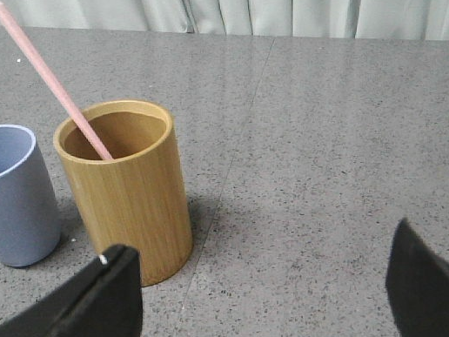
In standard image coordinates, is the x value of the bamboo cup at column 130, row 187 less than half the image width?
Yes
To push the bamboo cup at column 130, row 187 aside, should the gripper travel along the left or right part of the frame?
Left
